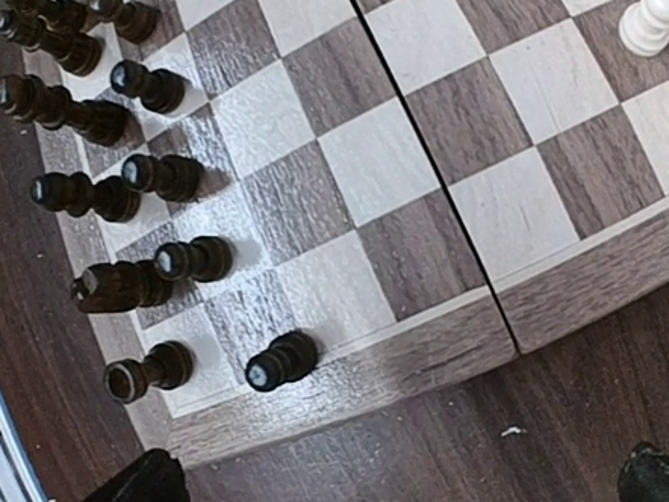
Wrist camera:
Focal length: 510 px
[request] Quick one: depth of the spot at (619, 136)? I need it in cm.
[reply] About 13.0 centimeters.
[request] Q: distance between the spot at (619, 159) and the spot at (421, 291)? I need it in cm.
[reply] About 7.0 centimeters.
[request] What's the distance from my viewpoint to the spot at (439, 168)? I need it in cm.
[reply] About 14.6 centimeters.
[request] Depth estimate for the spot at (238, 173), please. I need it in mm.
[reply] About 165 millimeters.
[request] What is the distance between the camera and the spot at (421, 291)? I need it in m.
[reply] About 0.149 meters.
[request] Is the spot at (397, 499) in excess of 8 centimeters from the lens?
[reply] Yes.
